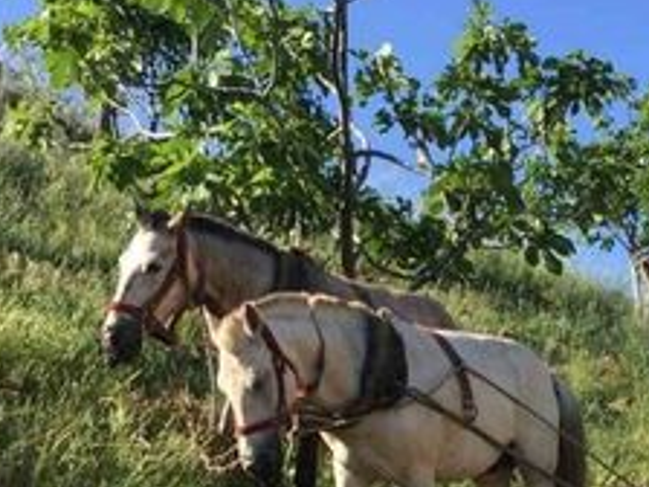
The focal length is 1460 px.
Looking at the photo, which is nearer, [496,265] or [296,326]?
[296,326]

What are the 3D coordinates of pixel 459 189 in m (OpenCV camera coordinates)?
(0.77, -0.31, 8.32)

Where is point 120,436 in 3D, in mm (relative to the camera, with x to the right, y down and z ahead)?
(-1104, 1051, 8016)

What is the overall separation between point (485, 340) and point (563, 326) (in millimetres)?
9087

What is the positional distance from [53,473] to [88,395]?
1.51 m

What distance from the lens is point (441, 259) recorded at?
29.2 ft

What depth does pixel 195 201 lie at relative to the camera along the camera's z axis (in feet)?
25.2

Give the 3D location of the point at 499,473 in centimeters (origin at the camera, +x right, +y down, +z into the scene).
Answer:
(93, 123, 766)

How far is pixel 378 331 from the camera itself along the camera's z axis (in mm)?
6604

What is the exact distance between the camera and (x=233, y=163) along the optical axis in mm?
7625

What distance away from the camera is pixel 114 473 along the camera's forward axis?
24.6 feet

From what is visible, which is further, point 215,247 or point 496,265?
point 496,265

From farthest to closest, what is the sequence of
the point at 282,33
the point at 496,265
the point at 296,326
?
the point at 496,265, the point at 282,33, the point at 296,326

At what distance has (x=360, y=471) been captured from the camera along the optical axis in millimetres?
6831

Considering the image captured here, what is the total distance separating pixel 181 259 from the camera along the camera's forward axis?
727 cm

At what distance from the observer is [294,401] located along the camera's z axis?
20.4 feet

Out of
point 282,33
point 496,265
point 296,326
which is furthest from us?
point 496,265

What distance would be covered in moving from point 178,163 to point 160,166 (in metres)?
0.28

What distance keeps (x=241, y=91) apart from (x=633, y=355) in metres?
9.69

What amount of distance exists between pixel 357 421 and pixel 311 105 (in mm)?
2521

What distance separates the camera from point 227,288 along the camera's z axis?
7.41m

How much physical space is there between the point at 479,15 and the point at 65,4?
232 centimetres
